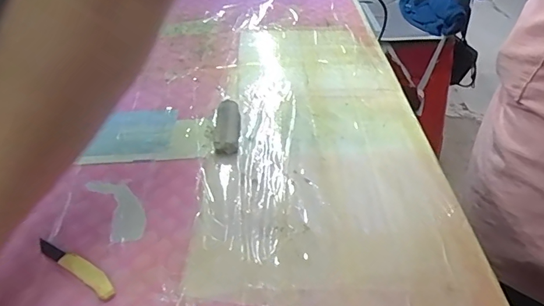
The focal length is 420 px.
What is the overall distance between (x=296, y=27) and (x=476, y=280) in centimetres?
41.4

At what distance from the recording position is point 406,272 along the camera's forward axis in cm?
27.2

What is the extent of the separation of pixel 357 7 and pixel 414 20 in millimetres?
517

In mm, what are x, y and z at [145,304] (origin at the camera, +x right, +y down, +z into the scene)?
(-78, 94, 260)

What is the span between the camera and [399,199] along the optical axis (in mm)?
325

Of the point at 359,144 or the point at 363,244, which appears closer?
the point at 363,244

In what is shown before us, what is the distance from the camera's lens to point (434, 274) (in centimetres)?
27.2

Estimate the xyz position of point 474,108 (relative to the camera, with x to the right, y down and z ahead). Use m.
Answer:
(0.819, -0.180, 1.689)

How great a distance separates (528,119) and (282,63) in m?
0.264

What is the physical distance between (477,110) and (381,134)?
4.896 feet

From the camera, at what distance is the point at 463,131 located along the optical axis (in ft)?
5.310

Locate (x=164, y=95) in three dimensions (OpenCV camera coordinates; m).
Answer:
(-0.115, -0.062, 0.447)

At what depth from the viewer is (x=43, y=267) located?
27.7 centimetres

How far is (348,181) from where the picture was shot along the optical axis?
344 millimetres

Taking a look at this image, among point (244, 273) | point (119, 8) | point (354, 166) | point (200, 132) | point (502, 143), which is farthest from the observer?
point (502, 143)

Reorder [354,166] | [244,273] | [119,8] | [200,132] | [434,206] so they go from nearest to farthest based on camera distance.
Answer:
1. [119,8]
2. [244,273]
3. [434,206]
4. [354,166]
5. [200,132]

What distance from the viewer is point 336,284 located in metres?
0.269

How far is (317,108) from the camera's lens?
1.381 feet

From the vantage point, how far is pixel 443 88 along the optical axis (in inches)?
42.60

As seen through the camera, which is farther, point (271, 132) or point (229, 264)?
point (271, 132)

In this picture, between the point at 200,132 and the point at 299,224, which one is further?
the point at 200,132

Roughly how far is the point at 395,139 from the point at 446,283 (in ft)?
0.508

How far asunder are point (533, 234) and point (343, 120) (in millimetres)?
232
